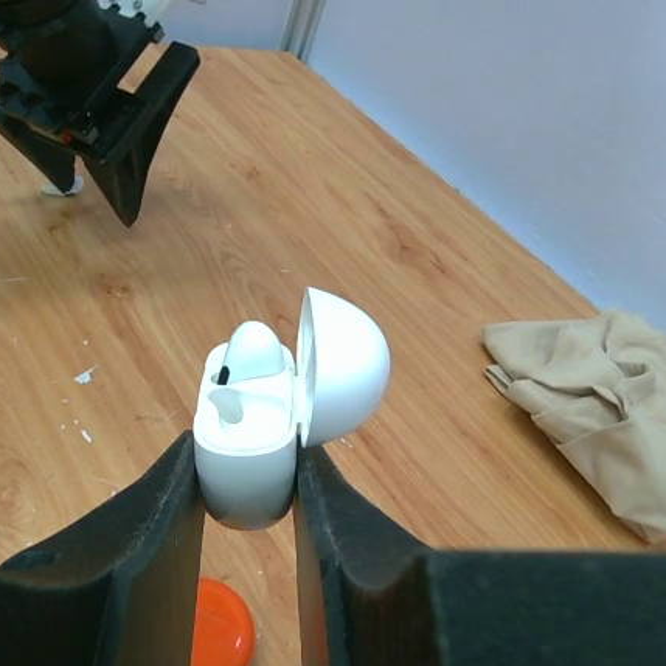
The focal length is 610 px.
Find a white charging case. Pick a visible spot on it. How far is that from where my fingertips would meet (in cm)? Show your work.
Where the fingertips would meet: at (250, 447), depth ≈ 14.9 cm
White charging case: at (252, 423), depth ≈ 11.8 cm
Ahead = object depth - fingertip depth = 11.8 - 14.9 = -3.1 cm
Right of the fingertips ≈ 0.2 cm
Down from the fingertips ≈ -0.9 cm
Distance = √(ahead² + right² + down²) = √((-3.1)² + 0.2² + (-0.9)²) = 3.2 cm
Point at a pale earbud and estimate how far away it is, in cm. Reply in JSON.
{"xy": [255, 353], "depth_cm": 13.2}
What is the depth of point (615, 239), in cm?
58.1
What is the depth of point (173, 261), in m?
0.444
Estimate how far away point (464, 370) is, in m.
0.453
